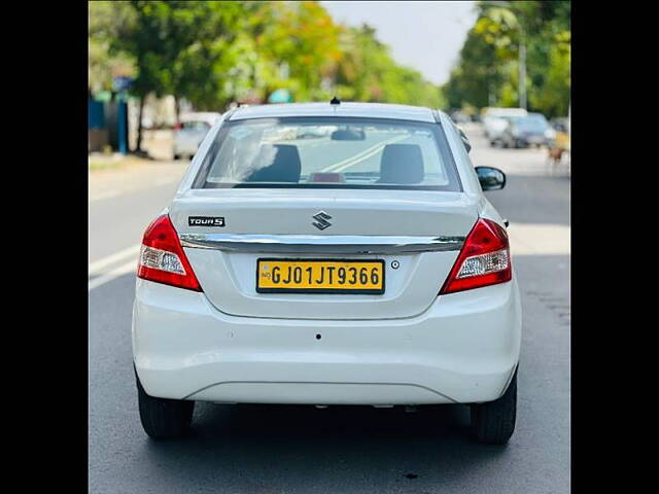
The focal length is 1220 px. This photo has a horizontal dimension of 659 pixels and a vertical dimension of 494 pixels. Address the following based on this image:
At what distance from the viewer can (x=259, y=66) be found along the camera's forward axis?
2082 inches

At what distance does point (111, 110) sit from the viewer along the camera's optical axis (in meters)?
41.6

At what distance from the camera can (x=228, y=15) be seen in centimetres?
4047

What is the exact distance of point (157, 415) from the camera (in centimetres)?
531

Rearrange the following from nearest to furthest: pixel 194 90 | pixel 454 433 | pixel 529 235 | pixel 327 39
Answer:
pixel 454 433 → pixel 529 235 → pixel 194 90 → pixel 327 39

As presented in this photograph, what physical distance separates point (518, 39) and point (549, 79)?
1660 inches

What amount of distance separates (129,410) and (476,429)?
5.88 feet

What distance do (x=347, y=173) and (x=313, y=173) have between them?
1.26ft

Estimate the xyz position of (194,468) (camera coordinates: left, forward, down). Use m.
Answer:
(0.56, 5.03, 0.92)

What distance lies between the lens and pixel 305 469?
5035 millimetres

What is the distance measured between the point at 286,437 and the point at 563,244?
9.60 meters

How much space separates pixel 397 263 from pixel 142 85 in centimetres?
3618

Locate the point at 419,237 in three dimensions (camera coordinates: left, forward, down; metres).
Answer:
(-0.35, 4.77, -0.04)

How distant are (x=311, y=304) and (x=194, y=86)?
36.5m

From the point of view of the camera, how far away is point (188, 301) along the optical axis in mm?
4828

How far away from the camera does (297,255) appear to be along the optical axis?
4.75 m

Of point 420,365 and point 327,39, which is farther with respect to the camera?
point 327,39

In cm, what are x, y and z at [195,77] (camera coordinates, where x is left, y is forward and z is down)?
(446, 4041, -562)

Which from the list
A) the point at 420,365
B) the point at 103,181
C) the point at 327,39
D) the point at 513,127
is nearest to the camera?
the point at 420,365

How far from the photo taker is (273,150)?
568cm

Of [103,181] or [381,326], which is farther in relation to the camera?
[103,181]

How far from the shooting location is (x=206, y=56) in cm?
4116

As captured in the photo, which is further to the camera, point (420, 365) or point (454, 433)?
point (454, 433)
